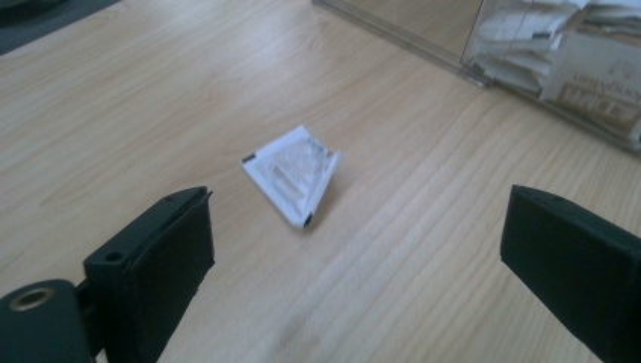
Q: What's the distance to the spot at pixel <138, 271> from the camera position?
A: 0.061 m
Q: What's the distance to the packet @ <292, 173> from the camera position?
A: 0.209 m
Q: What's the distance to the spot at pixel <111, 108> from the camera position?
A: 0.249 m
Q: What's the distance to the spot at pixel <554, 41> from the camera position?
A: 0.195 m
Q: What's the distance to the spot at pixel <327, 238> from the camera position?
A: 0.186 m
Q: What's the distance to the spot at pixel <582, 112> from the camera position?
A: 0.208 m
